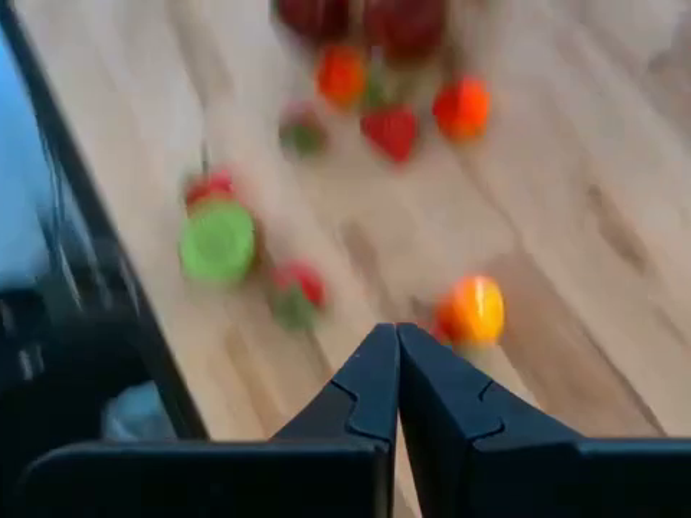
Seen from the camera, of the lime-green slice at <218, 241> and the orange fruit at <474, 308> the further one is the lime-green slice.
